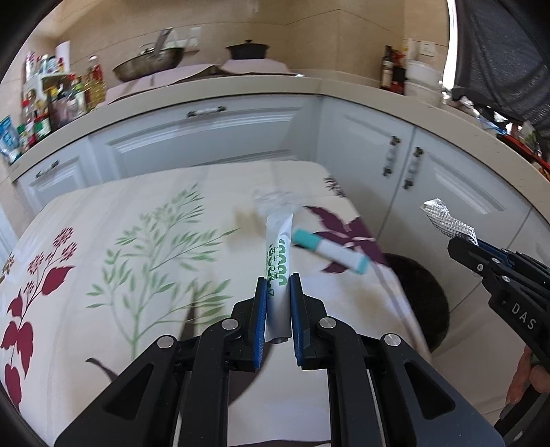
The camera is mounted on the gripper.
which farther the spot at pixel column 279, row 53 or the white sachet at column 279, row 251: The spot at pixel column 279, row 53.
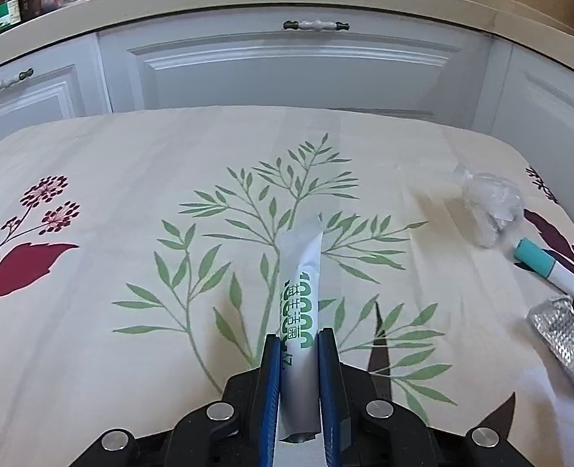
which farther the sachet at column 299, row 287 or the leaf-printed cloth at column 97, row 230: The leaf-printed cloth.
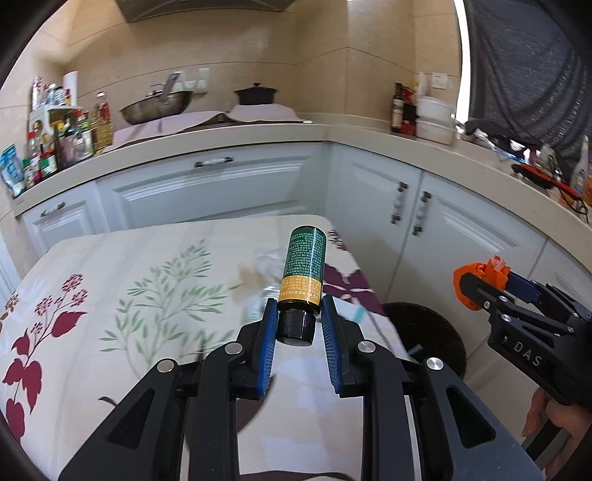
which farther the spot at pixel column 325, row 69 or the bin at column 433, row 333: The spot at pixel column 325, row 69.
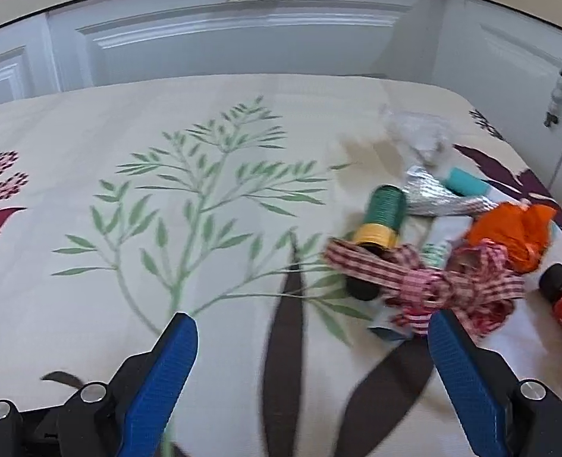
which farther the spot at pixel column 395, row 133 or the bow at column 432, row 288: The spot at pixel column 395, row 133.
